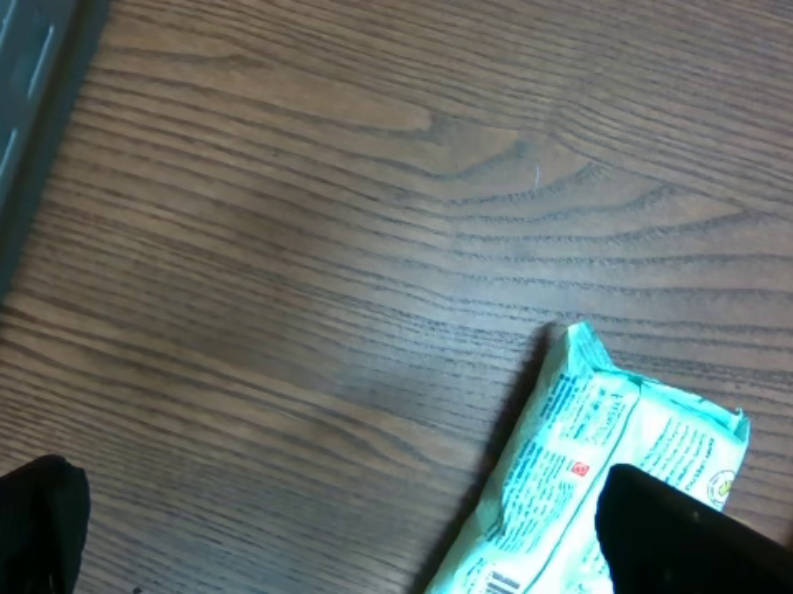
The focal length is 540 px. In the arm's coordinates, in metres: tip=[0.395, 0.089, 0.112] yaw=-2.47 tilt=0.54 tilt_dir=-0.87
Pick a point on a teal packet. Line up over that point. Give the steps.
Teal packet: pixel (605, 419)
Spot straight below the gripper: (338, 407)
Offset right in the image ≈ 0.091 m
Offset up in the image ≈ 0.000 m
Image right, in the arm's axes = (cos(yaw), sin(yaw)) = (cos(-2.47), sin(-2.47)) = (-0.783, -0.622)
Image up, in the arm's axes = (-sin(yaw), cos(yaw)) = (0.622, -0.783)
Move = offset right · image right + offset up · image up = 0.091 · (-0.783, -0.622) + 0.000 · (0.622, -0.783) = (-0.071, -0.057) m
Goal = tip + move = (0.395, 0.089) + (-0.071, -0.057) = (0.324, 0.032) m
Length of the move = √((-0.071)² + (-0.057)²) = 0.091 m
Lined up already (within 0.02 m)? 0.091 ≥ 0.02, so no
